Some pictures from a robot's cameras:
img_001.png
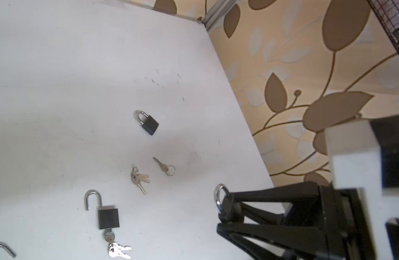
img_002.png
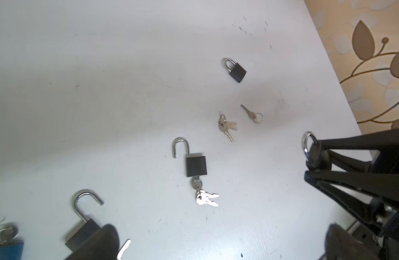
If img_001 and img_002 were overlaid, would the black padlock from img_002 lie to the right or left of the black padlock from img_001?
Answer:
Right.
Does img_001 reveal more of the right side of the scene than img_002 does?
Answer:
Yes.
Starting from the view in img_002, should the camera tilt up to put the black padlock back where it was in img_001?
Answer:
Yes.
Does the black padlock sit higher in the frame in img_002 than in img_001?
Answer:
Yes.
